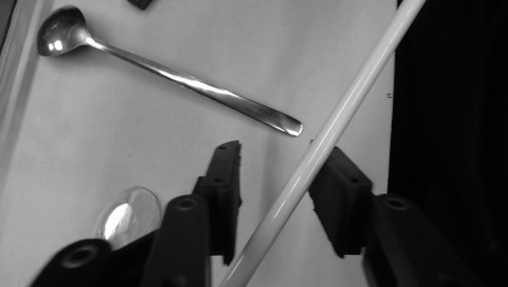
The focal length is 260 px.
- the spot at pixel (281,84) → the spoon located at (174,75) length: 6.2 centimetres.
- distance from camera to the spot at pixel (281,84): 14.9 centimetres.
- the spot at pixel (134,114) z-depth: 15.5 centimetres.
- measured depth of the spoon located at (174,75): 15.1 centimetres.
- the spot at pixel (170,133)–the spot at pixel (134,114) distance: 2.6 centimetres.
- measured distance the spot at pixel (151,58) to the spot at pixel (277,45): 7.7 centimetres.
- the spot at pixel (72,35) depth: 15.6 centimetres.
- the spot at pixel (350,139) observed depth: 14.0 centimetres.
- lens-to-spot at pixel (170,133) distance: 15.1 centimetres.
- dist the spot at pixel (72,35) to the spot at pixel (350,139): 17.5 centimetres.
